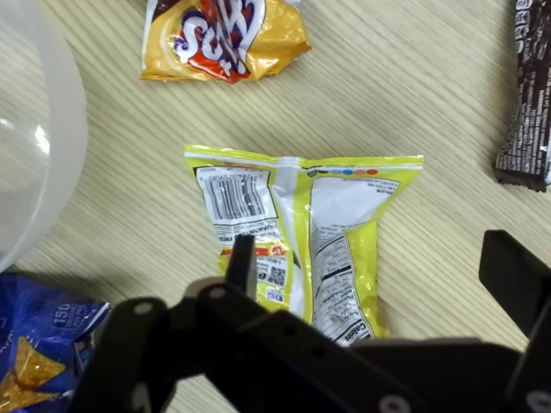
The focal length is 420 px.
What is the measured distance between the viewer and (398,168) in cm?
22.6

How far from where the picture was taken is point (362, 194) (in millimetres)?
238

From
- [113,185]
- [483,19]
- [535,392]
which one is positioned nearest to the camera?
[535,392]

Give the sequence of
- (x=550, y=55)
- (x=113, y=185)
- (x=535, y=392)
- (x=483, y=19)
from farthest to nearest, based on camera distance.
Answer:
(x=113, y=185) > (x=483, y=19) > (x=550, y=55) > (x=535, y=392)

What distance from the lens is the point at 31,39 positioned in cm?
27.6

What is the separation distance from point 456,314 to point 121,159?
0.250 meters

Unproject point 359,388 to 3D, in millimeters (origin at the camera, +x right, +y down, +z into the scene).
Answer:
(15, 32, 73)

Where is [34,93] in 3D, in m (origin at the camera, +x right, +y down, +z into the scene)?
(-0.158, -0.074, 0.283)

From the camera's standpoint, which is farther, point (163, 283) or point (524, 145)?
point (163, 283)

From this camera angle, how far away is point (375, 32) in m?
0.256

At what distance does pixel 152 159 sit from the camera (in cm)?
28.5

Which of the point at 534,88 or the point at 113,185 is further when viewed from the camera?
the point at 113,185

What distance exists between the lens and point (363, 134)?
267 millimetres

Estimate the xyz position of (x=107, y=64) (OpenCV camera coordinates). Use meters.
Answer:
(-0.109, -0.092, 0.276)

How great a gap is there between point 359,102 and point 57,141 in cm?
17.1

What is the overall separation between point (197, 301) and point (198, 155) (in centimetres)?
13.7

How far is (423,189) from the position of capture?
10.64 inches

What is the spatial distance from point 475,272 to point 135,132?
24.5cm

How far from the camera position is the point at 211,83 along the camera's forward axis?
0.891 ft

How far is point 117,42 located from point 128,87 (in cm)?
2.8

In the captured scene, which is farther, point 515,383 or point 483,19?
point 483,19

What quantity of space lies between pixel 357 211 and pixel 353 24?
11.5cm

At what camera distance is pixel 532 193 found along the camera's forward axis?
0.864ft
